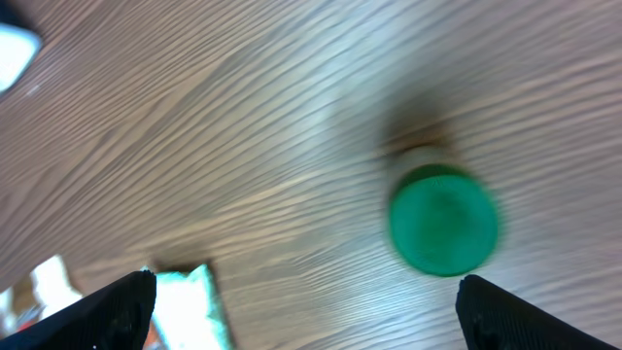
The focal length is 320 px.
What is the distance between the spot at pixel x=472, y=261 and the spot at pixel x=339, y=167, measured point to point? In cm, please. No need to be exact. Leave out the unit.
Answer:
13
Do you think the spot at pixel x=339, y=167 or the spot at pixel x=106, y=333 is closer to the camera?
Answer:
spot at pixel x=106, y=333
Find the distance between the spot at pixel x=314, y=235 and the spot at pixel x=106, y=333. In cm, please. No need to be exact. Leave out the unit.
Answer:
23
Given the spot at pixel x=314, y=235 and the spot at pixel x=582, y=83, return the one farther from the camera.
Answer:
spot at pixel x=314, y=235
